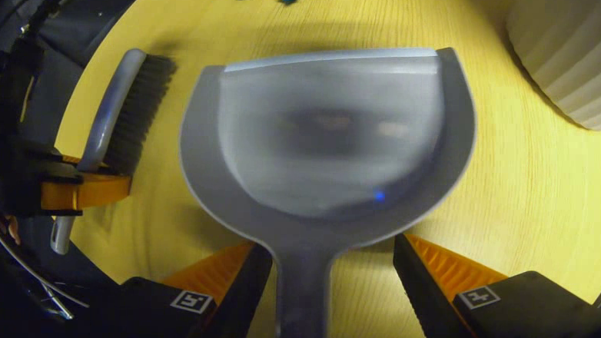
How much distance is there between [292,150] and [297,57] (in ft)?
0.267

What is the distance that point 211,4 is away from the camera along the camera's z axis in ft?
0.810

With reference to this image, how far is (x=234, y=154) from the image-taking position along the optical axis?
0.607ft

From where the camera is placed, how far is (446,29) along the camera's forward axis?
163 mm

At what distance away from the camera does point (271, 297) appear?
171 millimetres

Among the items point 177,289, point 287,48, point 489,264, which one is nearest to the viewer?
point 177,289

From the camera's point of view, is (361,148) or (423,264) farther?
(361,148)

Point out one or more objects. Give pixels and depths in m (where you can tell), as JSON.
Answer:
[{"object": "yellow wood-grain desktop", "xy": [546, 191]}, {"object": "grey plastic dustpan", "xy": [331, 137], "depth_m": 0.170}, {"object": "pale ribbed garbage bin", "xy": [600, 53]}]

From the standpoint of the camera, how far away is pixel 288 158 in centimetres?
17.6

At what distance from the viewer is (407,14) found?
176 mm

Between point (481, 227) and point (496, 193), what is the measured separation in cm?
3.0

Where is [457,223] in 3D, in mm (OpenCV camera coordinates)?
(106, 47, 142)

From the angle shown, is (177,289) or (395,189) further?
(395,189)

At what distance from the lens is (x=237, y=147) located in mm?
186

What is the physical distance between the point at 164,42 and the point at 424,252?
374 mm

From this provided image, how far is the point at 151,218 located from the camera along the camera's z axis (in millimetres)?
210

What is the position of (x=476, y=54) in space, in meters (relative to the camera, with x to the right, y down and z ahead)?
(0.153, -0.108, 0.152)

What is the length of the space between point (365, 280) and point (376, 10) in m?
0.269
